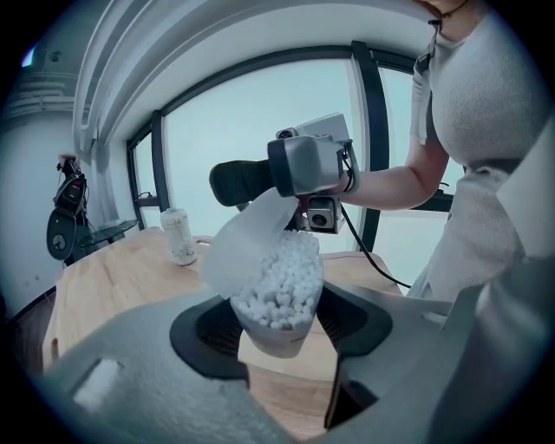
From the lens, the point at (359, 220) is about 27 inches away.
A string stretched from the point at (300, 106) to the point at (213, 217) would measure 38 inches.
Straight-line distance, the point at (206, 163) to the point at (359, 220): 43 inches.
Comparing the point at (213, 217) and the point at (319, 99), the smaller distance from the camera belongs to the point at (319, 99).
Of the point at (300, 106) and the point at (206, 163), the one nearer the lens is the point at (300, 106).
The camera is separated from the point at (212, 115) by 28 inches.
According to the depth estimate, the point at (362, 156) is 22 inches from the camera.
